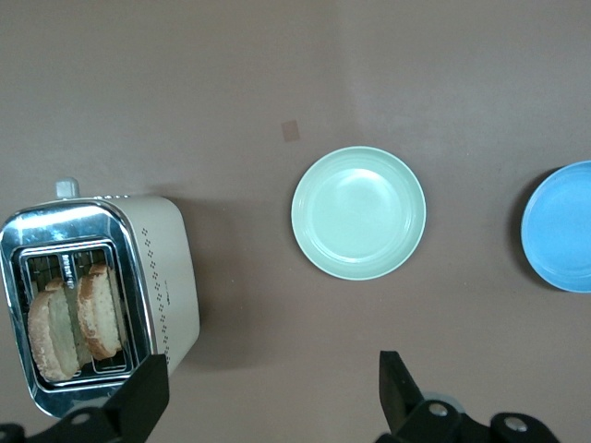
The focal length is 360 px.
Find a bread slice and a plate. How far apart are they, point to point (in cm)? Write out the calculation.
Bread slice: pixel (97, 317), depth ≈ 35.6 cm
Plate: pixel (357, 207), depth ≈ 54.6 cm
Difference in the image plane ≈ 31.6 cm
Depth difference = 54.6 - 35.6 = 19.0 cm
Straight-line distance = sqrt(difference in the image plane^2 + depth difference^2) = sqrt(31.6^2 + 19.0^2) = 36.9 cm
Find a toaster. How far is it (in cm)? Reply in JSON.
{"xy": [54, 239], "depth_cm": 38.0}
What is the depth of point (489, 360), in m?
0.575
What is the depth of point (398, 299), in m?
0.568
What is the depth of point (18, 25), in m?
0.537
